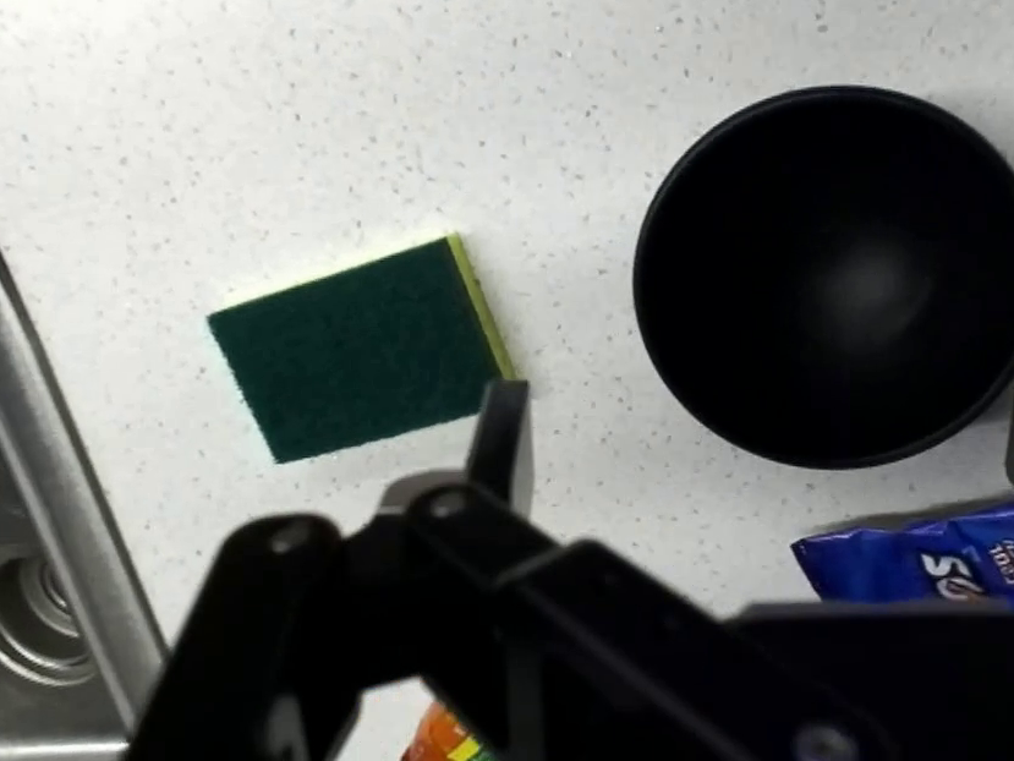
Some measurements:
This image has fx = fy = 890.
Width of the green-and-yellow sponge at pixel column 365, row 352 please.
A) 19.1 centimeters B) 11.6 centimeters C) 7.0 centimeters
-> C
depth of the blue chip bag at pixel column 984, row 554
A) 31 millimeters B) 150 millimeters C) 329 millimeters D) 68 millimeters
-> C
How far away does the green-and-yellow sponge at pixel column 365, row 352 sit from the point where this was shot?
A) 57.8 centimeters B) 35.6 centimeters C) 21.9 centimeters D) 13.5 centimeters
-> B
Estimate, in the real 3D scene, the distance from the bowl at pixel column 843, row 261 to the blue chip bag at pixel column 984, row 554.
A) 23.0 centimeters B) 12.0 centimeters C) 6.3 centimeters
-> B
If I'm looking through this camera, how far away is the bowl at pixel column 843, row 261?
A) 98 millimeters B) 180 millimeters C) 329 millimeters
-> C
